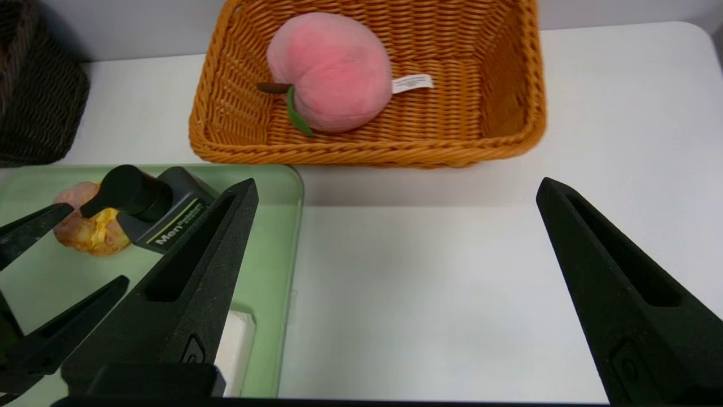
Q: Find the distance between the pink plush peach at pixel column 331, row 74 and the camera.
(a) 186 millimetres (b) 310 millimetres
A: (b)
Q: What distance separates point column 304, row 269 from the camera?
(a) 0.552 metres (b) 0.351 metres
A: (b)
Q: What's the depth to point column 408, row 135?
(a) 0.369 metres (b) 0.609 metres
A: (a)
